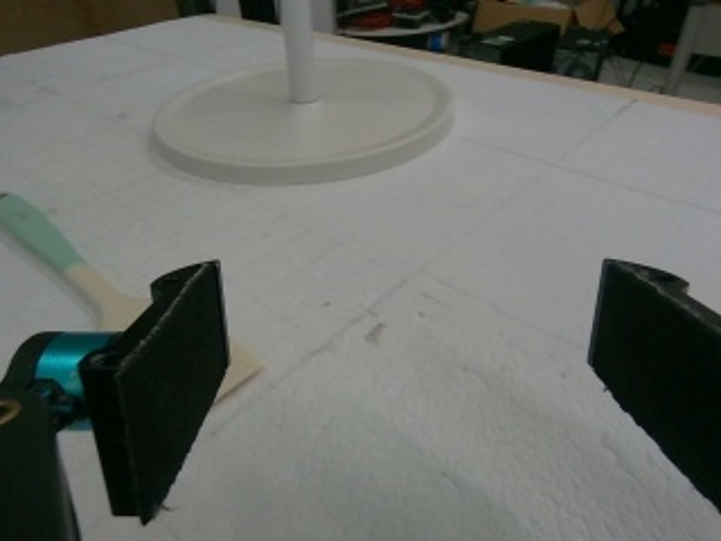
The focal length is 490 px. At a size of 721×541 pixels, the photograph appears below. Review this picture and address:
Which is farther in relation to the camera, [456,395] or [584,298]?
[584,298]

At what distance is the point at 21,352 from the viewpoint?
0.077m

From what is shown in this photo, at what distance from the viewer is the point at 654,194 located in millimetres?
245

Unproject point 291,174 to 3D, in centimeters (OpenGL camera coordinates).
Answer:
(-3.8, 5.3, -26.8)

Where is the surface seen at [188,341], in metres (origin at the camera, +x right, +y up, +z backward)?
(-0.029, -0.012, -0.083)

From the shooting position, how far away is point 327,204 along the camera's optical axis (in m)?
0.254

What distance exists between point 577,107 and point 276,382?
296 millimetres

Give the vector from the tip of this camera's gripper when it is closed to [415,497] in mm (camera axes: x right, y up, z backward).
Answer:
(6, -54, -17)

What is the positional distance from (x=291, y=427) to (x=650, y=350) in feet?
0.337

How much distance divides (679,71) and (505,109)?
1.663 m

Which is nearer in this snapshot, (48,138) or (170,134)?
(170,134)

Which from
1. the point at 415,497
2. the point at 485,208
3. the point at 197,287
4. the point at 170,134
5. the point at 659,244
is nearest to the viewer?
the point at 197,287

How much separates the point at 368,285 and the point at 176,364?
127mm

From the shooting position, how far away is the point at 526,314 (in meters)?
0.182

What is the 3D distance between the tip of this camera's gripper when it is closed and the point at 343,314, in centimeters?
7.7

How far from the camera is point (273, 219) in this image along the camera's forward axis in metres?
0.244

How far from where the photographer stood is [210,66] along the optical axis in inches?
18.65

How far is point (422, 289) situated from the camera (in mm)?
197

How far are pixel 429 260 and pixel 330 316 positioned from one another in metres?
0.053

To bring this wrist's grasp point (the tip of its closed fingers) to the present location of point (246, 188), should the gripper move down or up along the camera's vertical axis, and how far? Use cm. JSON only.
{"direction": "up", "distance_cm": 5.2}

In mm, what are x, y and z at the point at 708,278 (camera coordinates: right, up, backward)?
(138, -3, -193)

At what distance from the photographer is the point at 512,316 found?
0.597ft

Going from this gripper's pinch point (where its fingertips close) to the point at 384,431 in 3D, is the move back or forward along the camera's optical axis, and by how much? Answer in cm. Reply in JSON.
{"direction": "forward", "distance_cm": 3.4}

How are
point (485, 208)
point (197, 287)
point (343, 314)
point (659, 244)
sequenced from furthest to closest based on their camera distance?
point (485, 208) > point (659, 244) > point (343, 314) > point (197, 287)

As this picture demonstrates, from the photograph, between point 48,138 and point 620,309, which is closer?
point 620,309

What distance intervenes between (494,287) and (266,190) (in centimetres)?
13.7

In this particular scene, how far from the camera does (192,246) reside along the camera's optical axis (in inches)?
9.01
